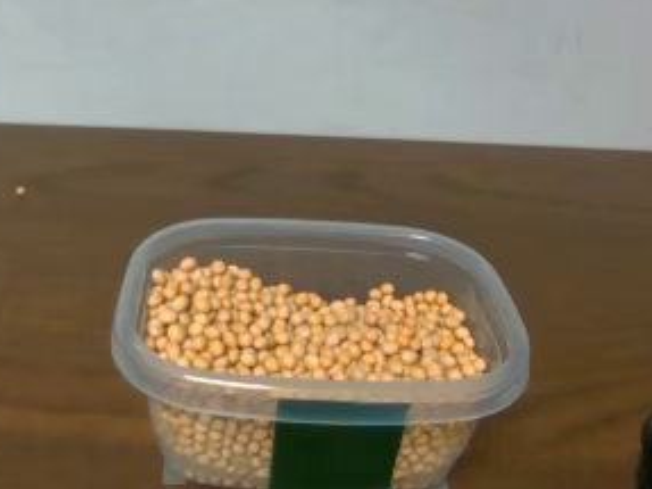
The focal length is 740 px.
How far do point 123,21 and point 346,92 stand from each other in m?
0.188

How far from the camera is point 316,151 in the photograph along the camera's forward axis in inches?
23.46

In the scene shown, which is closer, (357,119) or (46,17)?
(46,17)

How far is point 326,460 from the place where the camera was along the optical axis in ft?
0.907

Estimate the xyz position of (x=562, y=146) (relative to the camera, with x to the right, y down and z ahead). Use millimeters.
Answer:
(203, -85, 663)

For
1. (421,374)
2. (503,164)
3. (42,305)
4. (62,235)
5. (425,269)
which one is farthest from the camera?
(503,164)

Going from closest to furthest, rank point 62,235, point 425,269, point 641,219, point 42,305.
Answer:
point 425,269 < point 42,305 < point 62,235 < point 641,219

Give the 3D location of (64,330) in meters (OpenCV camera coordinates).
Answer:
(-0.135, 0.045, 0.370)

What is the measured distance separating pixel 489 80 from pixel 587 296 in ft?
0.796

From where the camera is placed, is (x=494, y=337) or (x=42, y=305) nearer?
(x=494, y=337)

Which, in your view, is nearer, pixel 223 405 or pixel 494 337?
pixel 223 405

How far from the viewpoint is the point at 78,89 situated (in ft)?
1.914

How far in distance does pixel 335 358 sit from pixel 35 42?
1.332ft

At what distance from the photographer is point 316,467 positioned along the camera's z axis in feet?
0.918

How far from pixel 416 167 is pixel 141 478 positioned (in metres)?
0.361

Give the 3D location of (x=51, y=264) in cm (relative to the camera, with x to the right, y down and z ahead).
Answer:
(-16.2, 1.2, 42.0)

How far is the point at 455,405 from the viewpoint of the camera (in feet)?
0.851

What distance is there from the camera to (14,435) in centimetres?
30.7

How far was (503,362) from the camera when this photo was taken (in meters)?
0.282

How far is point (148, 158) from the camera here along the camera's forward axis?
553 millimetres

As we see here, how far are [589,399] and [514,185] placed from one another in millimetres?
239

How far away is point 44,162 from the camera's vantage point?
1.737 feet
